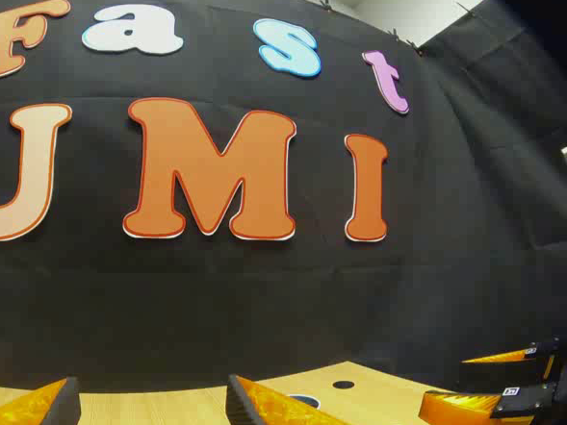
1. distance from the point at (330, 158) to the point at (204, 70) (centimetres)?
Looks like 35.0 centimetres.
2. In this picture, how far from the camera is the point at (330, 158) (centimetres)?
The point at (330, 158) sits about 72.0 centimetres away.
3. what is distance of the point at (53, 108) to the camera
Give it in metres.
About 0.414 metres.
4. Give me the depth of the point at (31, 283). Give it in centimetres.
39.2 centimetres.
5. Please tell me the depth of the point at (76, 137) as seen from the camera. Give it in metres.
Approximately 0.443 metres.
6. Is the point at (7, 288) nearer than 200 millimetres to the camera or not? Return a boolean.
false
